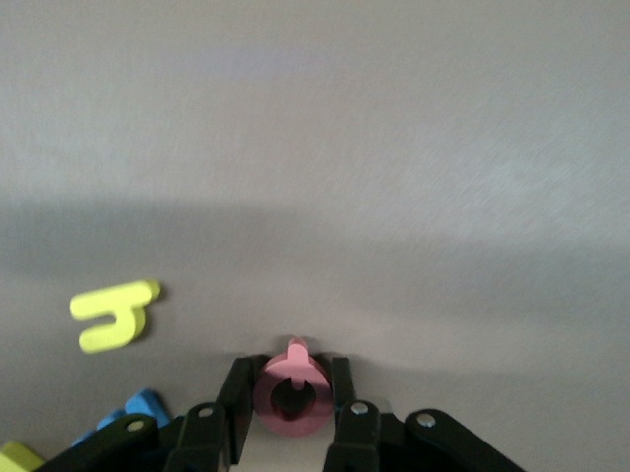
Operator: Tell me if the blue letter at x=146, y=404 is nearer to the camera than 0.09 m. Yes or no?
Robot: no
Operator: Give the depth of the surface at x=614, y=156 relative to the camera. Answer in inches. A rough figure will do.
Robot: I'd estimate 6 in.
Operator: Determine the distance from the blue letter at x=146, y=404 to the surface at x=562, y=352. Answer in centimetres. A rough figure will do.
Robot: I get 18 cm.
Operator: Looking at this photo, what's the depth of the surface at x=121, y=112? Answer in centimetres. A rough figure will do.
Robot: Depth: 15 cm.
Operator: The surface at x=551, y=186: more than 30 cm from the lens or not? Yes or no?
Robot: no
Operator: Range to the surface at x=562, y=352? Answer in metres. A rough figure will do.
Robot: 0.16 m from the camera.
